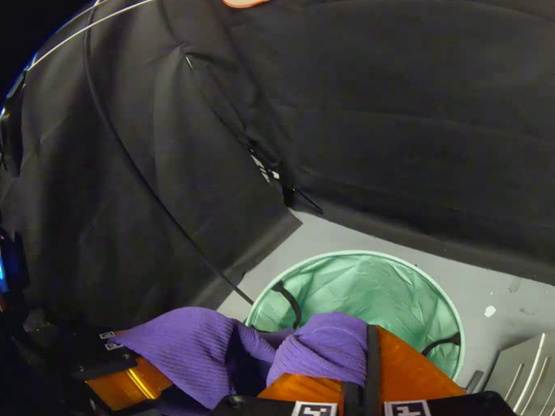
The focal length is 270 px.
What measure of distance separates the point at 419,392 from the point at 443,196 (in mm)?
737

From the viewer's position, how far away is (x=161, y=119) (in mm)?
865

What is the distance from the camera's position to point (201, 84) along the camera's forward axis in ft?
2.880

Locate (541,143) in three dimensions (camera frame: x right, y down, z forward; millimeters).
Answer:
(588, -195, 353)

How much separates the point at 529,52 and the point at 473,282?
802mm

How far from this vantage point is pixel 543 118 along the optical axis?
0.318m

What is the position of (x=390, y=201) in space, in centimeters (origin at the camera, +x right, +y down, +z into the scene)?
(36.8, -2.6, 79.7)

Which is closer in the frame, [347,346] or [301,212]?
[347,346]

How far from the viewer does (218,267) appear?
105.9 centimetres

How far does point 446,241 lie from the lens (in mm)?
749

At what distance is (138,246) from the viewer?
2.969ft

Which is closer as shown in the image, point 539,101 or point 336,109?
point 539,101

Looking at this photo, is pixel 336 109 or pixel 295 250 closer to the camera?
pixel 336 109

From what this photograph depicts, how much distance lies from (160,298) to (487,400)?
3.779ft

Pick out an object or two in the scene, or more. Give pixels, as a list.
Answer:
- green laundry hamper (388, 292)

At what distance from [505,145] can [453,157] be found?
0.148 meters

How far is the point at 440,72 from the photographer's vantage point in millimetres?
422

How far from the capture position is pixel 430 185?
0.654 metres
